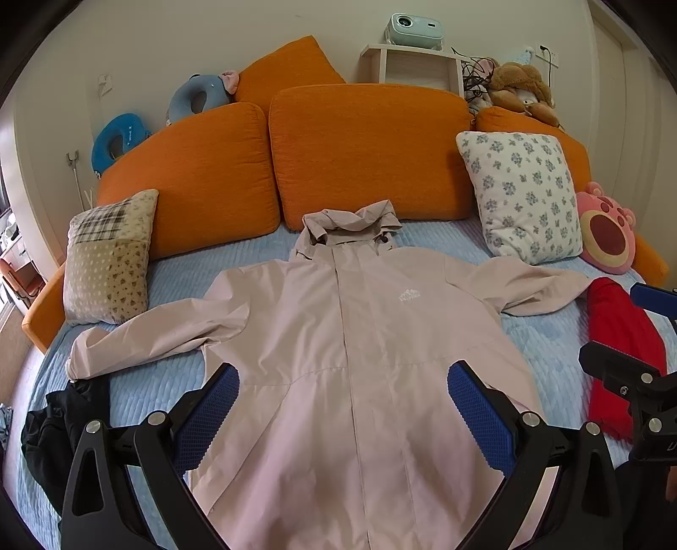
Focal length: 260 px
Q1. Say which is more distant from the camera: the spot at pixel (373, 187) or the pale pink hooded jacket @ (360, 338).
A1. spot at pixel (373, 187)

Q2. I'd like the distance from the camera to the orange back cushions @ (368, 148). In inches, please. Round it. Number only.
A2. 23

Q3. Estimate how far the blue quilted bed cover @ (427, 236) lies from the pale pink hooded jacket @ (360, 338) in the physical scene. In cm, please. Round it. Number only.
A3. 39

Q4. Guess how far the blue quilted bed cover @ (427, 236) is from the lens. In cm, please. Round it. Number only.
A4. 67

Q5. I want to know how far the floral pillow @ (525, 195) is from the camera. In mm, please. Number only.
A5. 493

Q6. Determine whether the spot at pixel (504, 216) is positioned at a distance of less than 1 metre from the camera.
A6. Yes.

